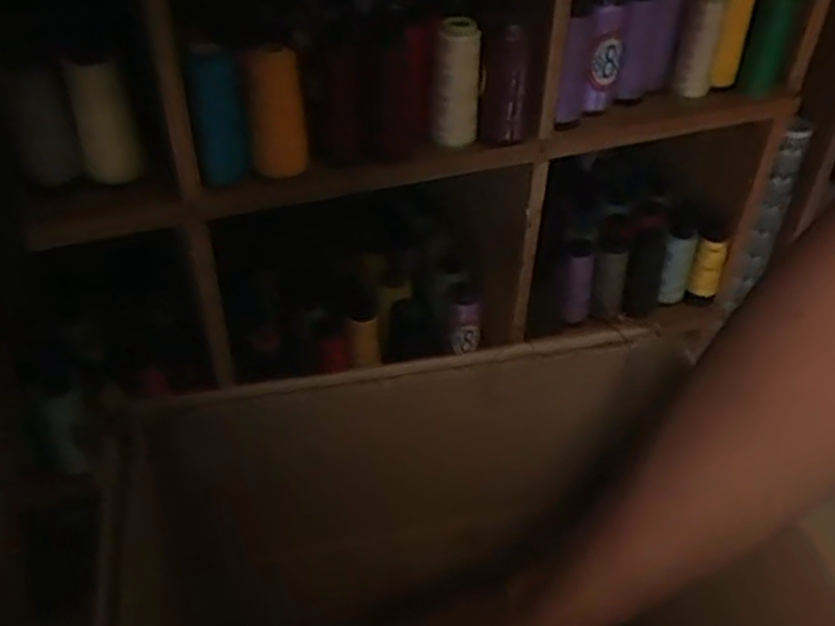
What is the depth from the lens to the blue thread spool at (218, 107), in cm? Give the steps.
Edge pixels: (207, 45), (229, 184)
Real size across the view ~ 11.6 cm
Size in pixels = sqrt((229 - 207)**2 + (184 - 45)**2) = 141 px
Focal length ~ 780 px
Distance = focal length * real size / size in pixels = 780 * 11.6 / 141 = 64.2 cm
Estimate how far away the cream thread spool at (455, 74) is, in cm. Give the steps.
Edge pixels: (459, 16), (452, 148)
Real size across the view ~ 11.9 cm
Size in pixels = sqrt((459 - 452)**2 + (148 - 16)**2) = 132 px
Distance = focal length * real size / size in pixels = 780 * 11.9 / 132 = 70.3 cm
